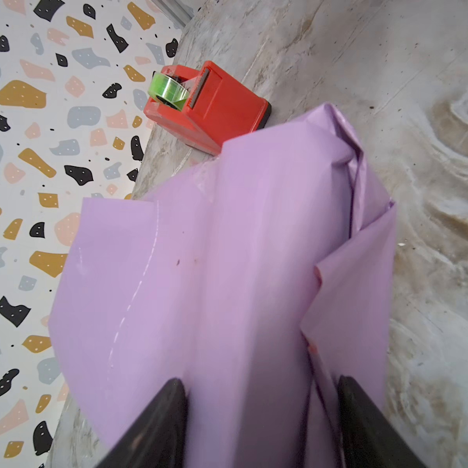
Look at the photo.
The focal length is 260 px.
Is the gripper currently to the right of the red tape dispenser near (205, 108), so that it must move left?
yes
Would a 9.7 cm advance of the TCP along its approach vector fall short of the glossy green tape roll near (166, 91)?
yes
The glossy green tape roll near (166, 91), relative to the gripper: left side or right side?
left
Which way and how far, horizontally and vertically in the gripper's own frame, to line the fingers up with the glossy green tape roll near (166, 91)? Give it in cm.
left: 9.3, up: 10.1
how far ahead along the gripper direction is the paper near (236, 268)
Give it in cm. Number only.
0.7
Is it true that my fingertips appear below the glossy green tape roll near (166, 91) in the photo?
yes
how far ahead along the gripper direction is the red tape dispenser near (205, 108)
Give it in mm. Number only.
181
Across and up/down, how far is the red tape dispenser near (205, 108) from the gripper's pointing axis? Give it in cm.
left: 4.5, up: 8.7
